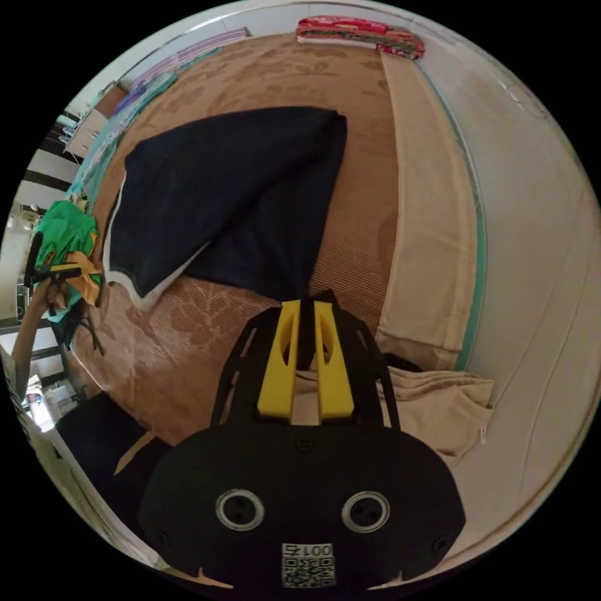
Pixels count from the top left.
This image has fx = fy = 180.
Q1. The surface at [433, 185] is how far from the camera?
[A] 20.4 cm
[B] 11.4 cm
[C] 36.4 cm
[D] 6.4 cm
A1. A

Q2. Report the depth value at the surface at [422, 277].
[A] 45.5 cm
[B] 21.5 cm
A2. B

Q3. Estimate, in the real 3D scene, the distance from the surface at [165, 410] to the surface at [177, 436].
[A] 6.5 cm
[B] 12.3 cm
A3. A

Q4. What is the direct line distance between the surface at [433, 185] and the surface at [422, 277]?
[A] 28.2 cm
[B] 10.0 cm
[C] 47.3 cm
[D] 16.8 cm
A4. D

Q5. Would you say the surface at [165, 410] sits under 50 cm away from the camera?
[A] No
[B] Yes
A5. B

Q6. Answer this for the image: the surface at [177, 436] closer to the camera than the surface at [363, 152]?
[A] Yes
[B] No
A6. B

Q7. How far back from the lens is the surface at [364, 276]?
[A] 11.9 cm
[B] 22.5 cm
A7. B

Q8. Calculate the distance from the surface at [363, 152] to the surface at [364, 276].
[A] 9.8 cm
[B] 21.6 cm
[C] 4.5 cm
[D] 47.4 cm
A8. B

